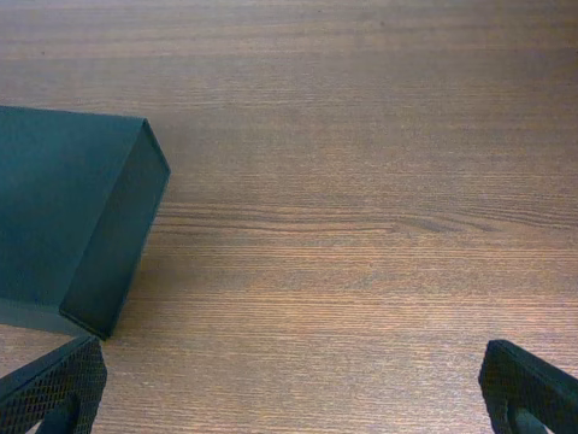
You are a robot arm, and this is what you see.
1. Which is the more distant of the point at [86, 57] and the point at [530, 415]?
point at [86, 57]
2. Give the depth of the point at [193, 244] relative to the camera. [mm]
382
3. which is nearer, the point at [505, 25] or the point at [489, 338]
point at [489, 338]
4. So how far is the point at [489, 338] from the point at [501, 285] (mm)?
52
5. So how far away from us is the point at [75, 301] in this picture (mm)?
285
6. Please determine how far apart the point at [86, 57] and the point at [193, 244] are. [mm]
346
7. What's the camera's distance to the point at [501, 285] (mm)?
350
